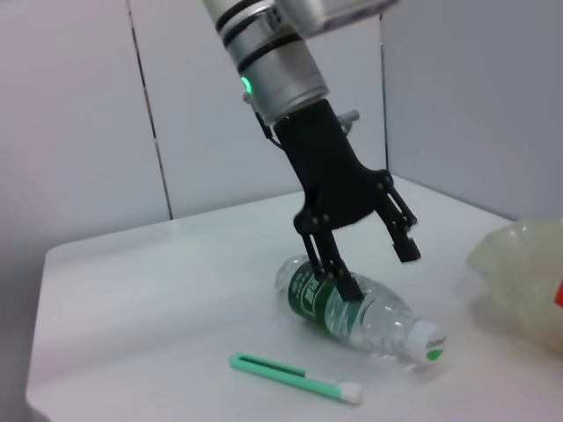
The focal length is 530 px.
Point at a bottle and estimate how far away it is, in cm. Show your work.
Location: (361, 310)
Edge pixels: (343, 344), (375, 281)
Apparent span = √((375 - 343)² + (344 - 281)²) = 71 px
Real span ≈ 6.2 cm
Distance from the camera = focal length · real span / apparent span = 530 · 6.2 / 71 = 46.3 cm
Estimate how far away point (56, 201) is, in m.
0.83
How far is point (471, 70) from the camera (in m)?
0.72
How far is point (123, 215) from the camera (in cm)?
87.0
